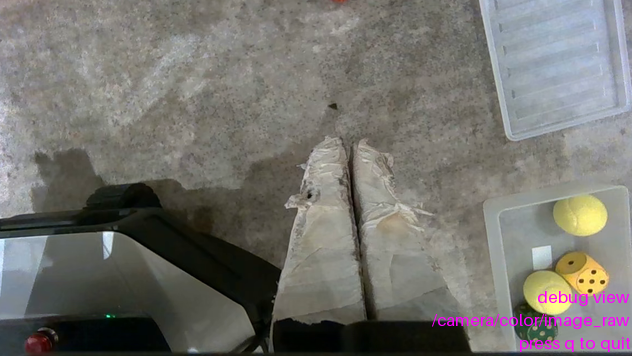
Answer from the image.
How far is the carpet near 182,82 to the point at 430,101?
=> ~38.9 cm.
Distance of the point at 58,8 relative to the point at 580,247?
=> ~91.0 cm.
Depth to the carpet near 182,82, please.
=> ~55.8 cm.
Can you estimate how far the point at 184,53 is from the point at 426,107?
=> ~38.6 cm.
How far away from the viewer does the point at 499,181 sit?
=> ~55.9 cm.
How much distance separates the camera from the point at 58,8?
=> ~54.5 cm.
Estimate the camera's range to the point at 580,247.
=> ~56.2 cm.
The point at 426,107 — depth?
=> ~54.1 cm.
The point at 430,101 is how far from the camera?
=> ~53.9 cm.
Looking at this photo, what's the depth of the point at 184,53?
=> ~54.8 cm.
